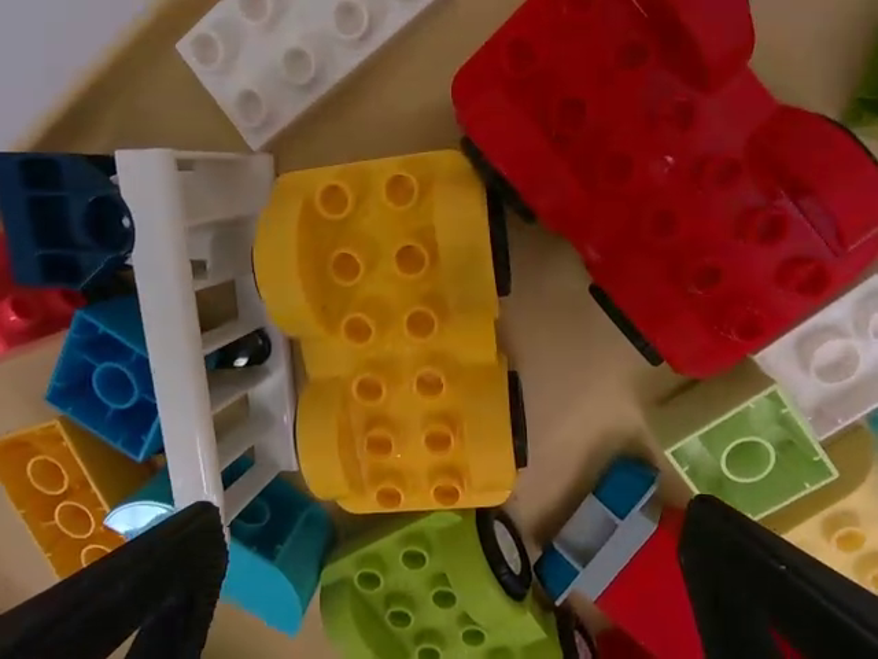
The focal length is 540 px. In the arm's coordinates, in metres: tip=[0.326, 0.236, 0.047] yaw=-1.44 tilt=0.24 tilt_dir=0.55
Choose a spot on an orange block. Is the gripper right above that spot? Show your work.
Orange block: at (69, 494)
Going straight down, the gripper lands at: (470, 429)
Error right in the image ≈ -0.125 m
Error up in the image ≈ -0.031 m
Image right, in the arm's axes = (cos(yaw), sin(yaw)) = (cos(-1.44), sin(-1.44)) = (0.130, -0.991)
Image up, in the arm's axes = (-sin(yaw), cos(yaw)) = (0.991, 0.130)
Move = error right × image right + error up × image up = -0.125 × (0.130, -0.991) + (-0.031) × (0.991, 0.130) = (-0.047, 0.120) m
Goal = tip + move = (0.326, 0.236) + (-0.047, 0.120) = (0.279, 0.356) m
Length of the move = √((-0.047)² + 0.120²) = 0.129 m
Lined up (within 0.02 m)? 0.129 ≥ 0.02, so no
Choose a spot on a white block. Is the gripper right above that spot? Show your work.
White block: at (302, 55)
Going straight down, the gripper lands at: (470, 429)
Error right in the image ≈ -0.044 m
Error up in the image ≈ 0.094 m
Image right, in the arm's axes = (cos(yaw), sin(yaw)) = (cos(-1.44), sin(-1.44)) = (0.130, -0.991)
Image up, in the arm's axes = (-sin(yaw), cos(yaw)) = (0.991, 0.130)
Move = error right × image right + error up × image up = -0.044 × (0.130, -0.991) + 0.094 × (0.991, 0.130) = (0.087, 0.056) m
Goal = tip + move = (0.326, 0.236) + (0.087, 0.056) = (0.413, 0.292) m
Length of the move = √(0.087² + 0.056²) = 0.103 m
Lined up (within 0.02 m)? 0.103 ≥ 0.02, so no
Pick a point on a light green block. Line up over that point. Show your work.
Light green block: at (751, 460)
Going straight down, the gripper lands at: (470, 429)
Error right in the image ≈ 0.073 m
Error up in the image ≈ -0.008 m
Image right, in the arm's axes = (cos(yaw), sin(yaw)) = (cos(-1.44), sin(-1.44)) = (0.130, -0.991)
Image up, in the arm's axes = (-sin(yaw), cos(yaw)) = (0.991, 0.130)
Move = error right × image right + error up × image up = 0.073 × (0.130, -0.991) + (-0.008) × (0.991, 0.130) = (0.002, -0.073) m
Goal = tip + move = (0.326, 0.236) + (0.002, -0.073) = (0.328, 0.163) m
Length of the move = √(0.002² + (-0.073)²) = 0.073 m
Lined up already (within 0.02 m)? 0.073 ≥ 0.02, so no
